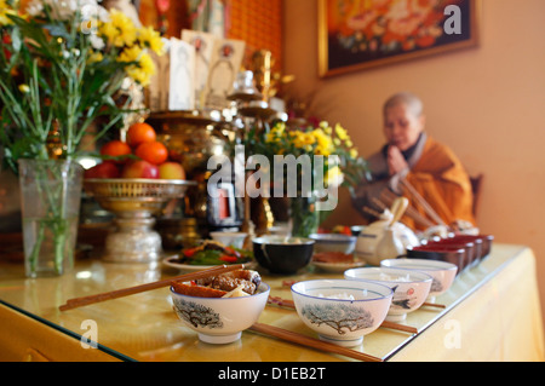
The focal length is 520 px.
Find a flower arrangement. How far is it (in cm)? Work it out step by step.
Pixel: (311, 148)
Edge pixels: (280, 122), (330, 212)
Size in pixels = sqrt((330 - 280)**2 + (212 - 122)**2) = 103 px
Actual size ~ 23.2 cm
Depth = focal length * actual size / size in pixels = 520 * 23.2 / 103 = 117.1 cm
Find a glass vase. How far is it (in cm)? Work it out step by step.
Pixel: (50, 214)
Edge pixels: (47, 276), (51, 160)
Size in pixels = sqrt((51 - 47)**2 + (276 - 160)**2) = 116 px
Actual size ~ 19.9 cm
Depth = focal length * actual size / size in pixels = 520 * 19.9 / 116 = 89.2 cm
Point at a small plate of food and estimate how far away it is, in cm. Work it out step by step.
Pixel: (210, 257)
Edge pixels: (162, 260), (252, 254)
Size in pixels = sqrt((252 - 162)**2 + (260 - 254)**2) = 90 px
Actual size ~ 15.8 cm
Depth = focal length * actual size / size in pixels = 520 * 15.8 / 90 = 91.3 cm
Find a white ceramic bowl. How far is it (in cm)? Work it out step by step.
Pixel: (342, 310)
Edge pixels: (296, 305), (386, 312)
Size in pixels = sqrt((386 - 296)**2 + (312 - 305)**2) = 90 px
Actual size ~ 10.0 cm
Depth = focal length * actual size / size in pixels = 520 * 10.0 / 90 = 57.8 cm
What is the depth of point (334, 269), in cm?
92.0
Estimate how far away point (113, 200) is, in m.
1.01
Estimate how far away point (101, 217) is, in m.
1.23
